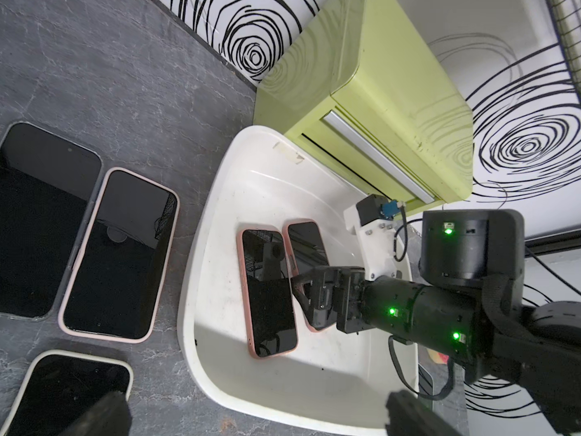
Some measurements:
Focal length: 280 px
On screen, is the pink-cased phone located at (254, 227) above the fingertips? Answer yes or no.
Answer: Yes.
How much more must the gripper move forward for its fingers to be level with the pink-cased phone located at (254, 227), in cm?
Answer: The pink-cased phone located at (254, 227) is 27.9 cm ahead.
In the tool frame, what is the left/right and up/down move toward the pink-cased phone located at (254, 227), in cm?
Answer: Aligning the claw with the pink-cased phone located at (254, 227) in the tool frame takes 0.2 cm to the left and 5.8 cm down.
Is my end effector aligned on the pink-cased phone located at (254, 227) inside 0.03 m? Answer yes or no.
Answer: no
